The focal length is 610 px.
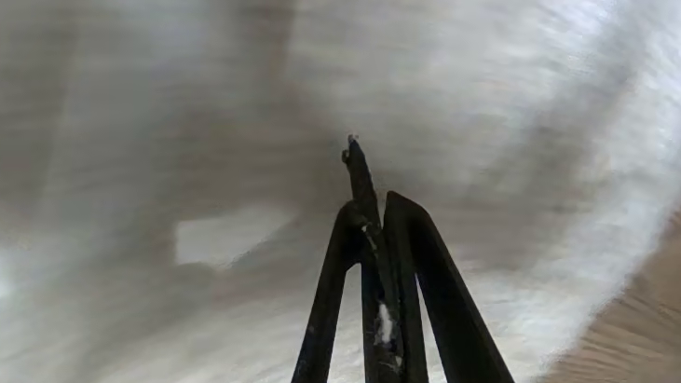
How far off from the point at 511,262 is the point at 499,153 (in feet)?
0.152

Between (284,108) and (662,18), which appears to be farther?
(662,18)

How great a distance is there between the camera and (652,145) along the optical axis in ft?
0.728

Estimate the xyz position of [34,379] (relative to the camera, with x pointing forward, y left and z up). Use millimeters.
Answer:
(122, 64, -39)

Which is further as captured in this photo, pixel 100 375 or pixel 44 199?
pixel 100 375

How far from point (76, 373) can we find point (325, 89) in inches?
3.20

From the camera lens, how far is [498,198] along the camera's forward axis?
187mm

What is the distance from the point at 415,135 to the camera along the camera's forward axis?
0.156 metres

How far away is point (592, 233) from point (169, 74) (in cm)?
17.4

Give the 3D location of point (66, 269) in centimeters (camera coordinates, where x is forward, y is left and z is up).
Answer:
(11.5, 5.3, -1.5)

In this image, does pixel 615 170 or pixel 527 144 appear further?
pixel 615 170

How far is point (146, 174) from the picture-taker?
11.8cm

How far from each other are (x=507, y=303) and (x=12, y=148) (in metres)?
0.169

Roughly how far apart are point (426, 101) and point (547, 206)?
0.076 metres

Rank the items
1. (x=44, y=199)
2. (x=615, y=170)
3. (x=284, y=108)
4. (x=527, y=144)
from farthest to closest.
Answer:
(x=615, y=170), (x=527, y=144), (x=284, y=108), (x=44, y=199)

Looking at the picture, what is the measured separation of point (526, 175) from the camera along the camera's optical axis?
0.189m

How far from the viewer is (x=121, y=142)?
0.113 m

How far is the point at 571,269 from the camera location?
230 mm

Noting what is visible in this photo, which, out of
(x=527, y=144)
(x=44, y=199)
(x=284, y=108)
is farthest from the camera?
(x=527, y=144)

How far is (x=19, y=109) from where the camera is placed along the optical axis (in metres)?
0.101

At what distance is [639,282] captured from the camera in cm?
26.8

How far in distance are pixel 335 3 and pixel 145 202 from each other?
5.5 centimetres

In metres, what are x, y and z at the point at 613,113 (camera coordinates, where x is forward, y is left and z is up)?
(0.200, -0.088, 0.025)
